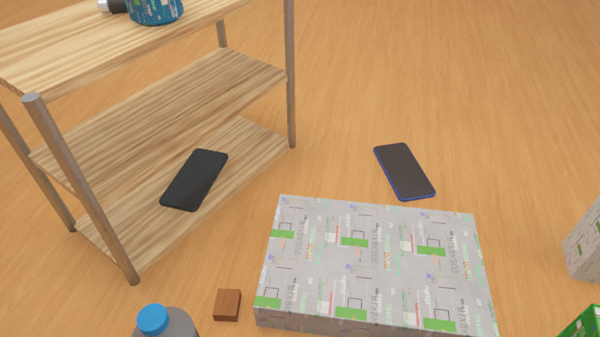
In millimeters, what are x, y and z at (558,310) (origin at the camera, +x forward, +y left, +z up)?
(568, -370, -203)

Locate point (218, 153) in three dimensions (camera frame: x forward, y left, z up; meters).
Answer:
(0.778, 0.159, 0.029)

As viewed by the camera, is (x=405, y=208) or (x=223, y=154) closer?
(x=405, y=208)

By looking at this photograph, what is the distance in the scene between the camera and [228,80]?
2.253ft

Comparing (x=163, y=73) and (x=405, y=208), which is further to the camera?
(x=163, y=73)

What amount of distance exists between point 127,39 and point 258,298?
0.35 meters

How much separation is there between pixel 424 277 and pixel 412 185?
22.7 cm

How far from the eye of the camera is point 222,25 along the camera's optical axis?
2.432 feet

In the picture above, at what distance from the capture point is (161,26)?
476mm

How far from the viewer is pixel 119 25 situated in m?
0.48

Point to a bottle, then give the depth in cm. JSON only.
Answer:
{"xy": [165, 329], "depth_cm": 40.8}

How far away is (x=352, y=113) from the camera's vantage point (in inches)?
35.71

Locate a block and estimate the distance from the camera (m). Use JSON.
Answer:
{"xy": [227, 305], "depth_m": 0.554}

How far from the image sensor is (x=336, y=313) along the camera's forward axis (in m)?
0.51

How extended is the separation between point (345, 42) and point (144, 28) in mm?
777

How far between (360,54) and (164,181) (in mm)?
653

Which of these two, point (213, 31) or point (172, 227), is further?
point (213, 31)

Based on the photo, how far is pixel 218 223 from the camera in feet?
2.24

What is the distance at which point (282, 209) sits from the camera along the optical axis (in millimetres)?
628

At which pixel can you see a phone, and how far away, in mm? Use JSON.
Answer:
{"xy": [404, 172], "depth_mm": 757}
